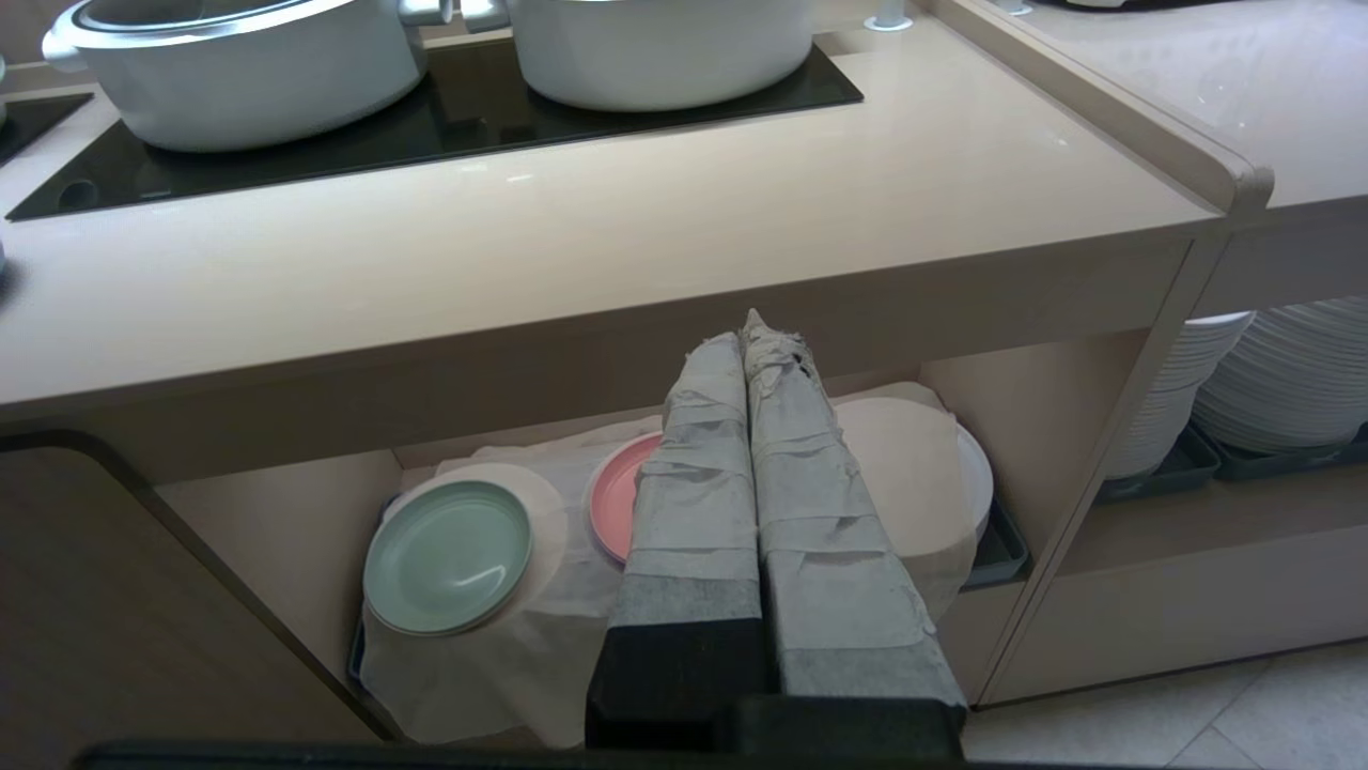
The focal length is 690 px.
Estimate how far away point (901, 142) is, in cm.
57.4
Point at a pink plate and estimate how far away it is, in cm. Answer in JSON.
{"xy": [610, 501], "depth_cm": 81.3}
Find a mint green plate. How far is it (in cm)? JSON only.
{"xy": [449, 554], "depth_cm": 78.6}
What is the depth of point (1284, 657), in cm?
108.1
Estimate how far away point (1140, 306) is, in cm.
51.1
